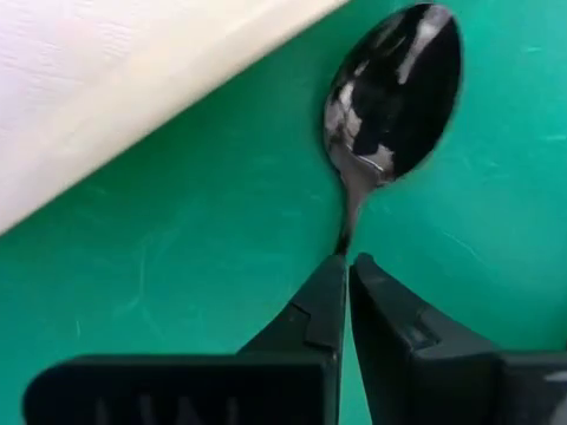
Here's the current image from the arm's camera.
Looking down the gripper's axis, the fingertips are behind the dark spoon by 1 cm.
For the TCP to aim directly at the dark spoon, the required in-plane correction is 1 cm to the right and 5 cm up.
